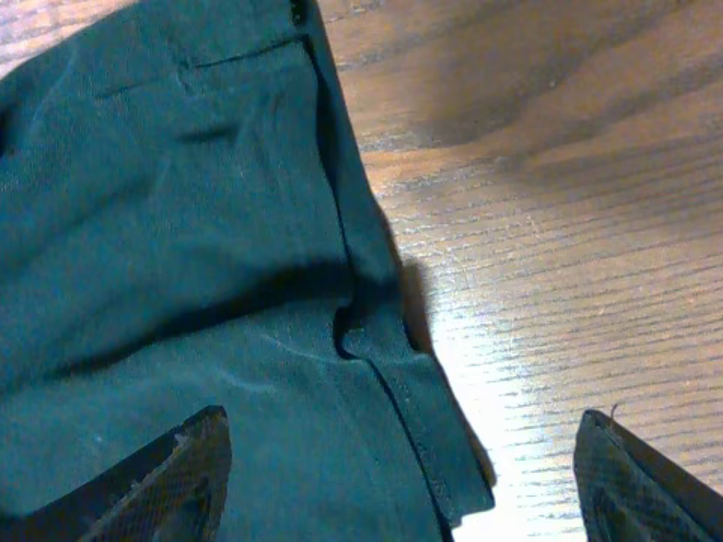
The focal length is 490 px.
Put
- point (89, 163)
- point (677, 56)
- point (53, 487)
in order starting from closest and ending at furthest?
1. point (677, 56)
2. point (89, 163)
3. point (53, 487)

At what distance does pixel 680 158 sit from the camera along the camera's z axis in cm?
15.7

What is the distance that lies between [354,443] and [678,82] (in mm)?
176

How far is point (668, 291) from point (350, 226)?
11.7 centimetres

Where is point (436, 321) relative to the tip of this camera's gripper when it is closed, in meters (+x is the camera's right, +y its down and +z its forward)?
(0.020, -0.015, 0.089)

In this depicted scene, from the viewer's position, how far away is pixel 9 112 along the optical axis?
0.205 m

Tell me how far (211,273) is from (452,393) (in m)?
0.105

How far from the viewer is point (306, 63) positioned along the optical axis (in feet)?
0.587

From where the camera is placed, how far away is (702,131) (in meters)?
0.154

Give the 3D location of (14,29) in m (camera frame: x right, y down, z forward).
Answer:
(-0.137, -0.096, 0.205)

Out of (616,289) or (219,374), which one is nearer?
(616,289)

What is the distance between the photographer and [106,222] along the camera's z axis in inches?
8.05

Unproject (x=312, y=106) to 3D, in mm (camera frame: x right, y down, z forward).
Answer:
(-17, -60, 181)

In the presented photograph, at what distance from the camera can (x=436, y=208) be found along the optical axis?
17.8 centimetres

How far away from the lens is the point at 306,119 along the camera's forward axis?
0.182 metres

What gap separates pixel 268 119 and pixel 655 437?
186 mm

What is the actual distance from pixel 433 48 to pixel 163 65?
10.2 centimetres

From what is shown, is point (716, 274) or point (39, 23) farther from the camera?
point (39, 23)

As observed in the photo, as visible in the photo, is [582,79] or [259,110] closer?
[582,79]

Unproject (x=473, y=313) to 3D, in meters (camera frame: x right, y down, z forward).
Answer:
(0.042, 0.016, 0.180)

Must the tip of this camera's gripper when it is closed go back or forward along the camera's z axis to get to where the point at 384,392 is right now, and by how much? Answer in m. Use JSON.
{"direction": "forward", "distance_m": 0.094}

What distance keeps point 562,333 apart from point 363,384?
0.254 ft

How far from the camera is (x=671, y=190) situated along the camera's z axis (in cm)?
15.9

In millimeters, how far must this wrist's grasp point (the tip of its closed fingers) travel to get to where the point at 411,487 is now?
110

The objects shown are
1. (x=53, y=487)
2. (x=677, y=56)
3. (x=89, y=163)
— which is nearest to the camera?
(x=677, y=56)

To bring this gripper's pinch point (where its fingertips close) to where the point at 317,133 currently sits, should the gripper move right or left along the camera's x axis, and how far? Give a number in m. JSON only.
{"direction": "left", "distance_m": 0.024}

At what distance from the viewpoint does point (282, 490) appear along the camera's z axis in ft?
0.673
